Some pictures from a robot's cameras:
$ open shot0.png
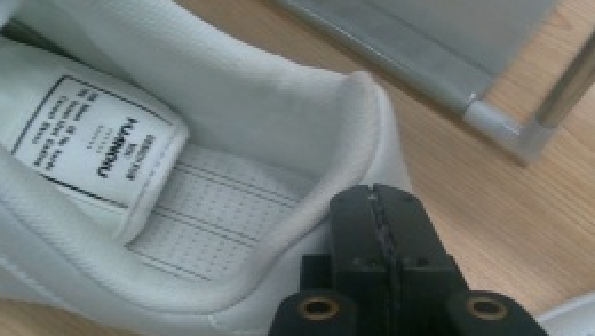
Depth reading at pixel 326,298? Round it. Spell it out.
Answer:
seven centimetres
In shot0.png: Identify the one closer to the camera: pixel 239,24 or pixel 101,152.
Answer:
pixel 101,152
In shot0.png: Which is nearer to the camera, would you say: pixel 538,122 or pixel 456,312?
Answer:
pixel 456,312
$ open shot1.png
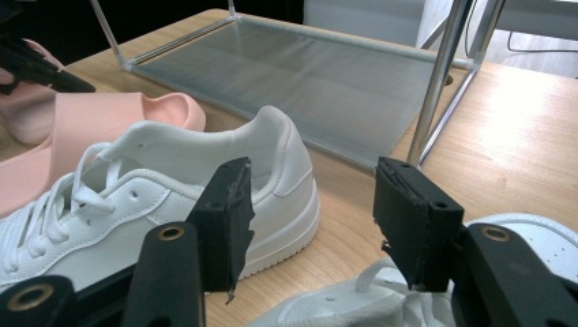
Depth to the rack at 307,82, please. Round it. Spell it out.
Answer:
forty-one centimetres
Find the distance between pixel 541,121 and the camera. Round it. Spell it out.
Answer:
thirty-two centimetres
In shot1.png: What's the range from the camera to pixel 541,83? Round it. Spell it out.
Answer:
thirty-seven centimetres
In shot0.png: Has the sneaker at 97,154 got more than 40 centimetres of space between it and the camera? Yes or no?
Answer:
no
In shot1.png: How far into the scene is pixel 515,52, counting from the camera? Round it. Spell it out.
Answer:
one hundred sixty-nine centimetres
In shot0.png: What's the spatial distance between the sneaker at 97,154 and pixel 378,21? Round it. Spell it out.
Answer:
fourteen centimetres
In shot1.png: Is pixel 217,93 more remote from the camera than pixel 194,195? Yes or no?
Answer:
yes
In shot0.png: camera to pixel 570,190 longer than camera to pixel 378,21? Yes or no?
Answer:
no
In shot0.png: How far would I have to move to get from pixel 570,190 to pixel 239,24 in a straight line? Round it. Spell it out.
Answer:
seventeen centimetres
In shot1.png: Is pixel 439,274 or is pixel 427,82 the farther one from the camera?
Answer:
pixel 427,82
